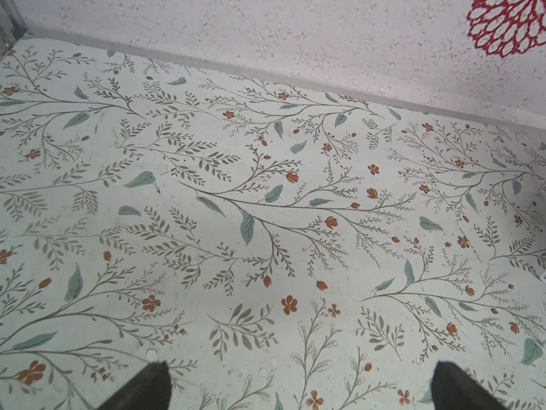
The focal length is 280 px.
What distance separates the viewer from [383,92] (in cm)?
49.7

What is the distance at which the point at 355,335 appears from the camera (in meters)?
0.266

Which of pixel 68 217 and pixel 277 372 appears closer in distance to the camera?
pixel 277 372

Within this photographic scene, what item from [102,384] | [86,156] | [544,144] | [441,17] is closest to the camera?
[102,384]

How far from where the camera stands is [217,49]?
1.570 ft

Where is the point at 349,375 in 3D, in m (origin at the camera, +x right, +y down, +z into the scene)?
(0.070, 0.145, 0.247)

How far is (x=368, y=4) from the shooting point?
15.94 inches

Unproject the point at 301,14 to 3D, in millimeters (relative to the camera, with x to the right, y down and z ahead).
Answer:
(44, -262, 426)

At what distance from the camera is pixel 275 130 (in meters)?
0.401

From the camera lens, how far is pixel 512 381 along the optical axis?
0.831 ft

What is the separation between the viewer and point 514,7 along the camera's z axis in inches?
15.02

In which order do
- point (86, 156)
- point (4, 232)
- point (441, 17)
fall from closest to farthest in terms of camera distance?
point (4, 232), point (86, 156), point (441, 17)

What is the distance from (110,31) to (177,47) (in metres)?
0.098

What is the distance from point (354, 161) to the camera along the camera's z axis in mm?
387

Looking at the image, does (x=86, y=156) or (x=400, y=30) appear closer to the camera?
(x=86, y=156)

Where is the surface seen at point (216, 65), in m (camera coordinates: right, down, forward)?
(-0.085, -0.204, 0.467)

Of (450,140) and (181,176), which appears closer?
(181,176)

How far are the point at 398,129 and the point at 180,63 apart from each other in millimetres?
347

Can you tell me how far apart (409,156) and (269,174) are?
21.3cm

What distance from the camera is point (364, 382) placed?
0.804 ft

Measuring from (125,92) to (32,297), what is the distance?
0.259m

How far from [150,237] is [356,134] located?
0.301 meters

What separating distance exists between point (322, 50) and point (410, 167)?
22.7 centimetres
